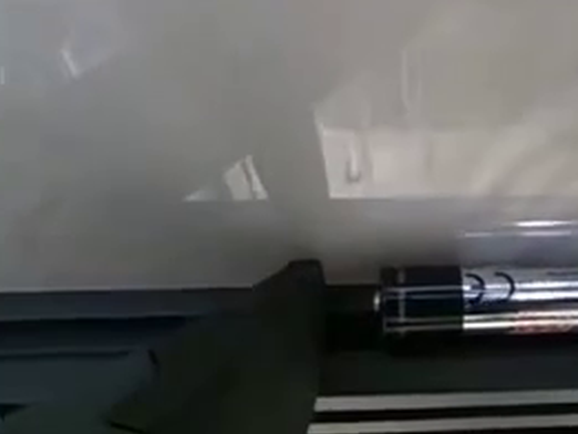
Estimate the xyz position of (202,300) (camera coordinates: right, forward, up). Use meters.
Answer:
(-0.013, 0.116, -0.013)

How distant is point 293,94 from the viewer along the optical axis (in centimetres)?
9.0

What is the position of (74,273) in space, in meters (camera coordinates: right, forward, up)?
(-0.032, 0.118, -0.008)

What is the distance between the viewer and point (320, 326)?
10.7 cm

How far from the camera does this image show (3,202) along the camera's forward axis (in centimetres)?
10.9

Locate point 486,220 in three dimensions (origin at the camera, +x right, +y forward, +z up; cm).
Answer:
(2.8, 10.1, -0.1)

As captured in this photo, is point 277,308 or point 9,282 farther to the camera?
point 9,282

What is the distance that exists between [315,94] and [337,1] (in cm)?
1.4

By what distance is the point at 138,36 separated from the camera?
0.280 feet

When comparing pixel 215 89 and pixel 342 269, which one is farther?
pixel 342 269

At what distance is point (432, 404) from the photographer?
105 millimetres

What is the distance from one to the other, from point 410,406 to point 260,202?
0.122ft

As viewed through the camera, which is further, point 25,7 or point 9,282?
point 9,282

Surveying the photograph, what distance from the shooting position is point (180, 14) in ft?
0.269

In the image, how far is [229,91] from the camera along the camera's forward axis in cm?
9.0

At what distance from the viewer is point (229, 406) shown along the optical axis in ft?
0.252

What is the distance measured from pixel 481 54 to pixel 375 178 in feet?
0.080

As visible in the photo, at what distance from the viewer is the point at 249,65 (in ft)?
0.284

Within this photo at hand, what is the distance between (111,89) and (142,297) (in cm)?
3.7

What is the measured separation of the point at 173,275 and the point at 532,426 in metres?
0.060

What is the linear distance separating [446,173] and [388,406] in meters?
0.036
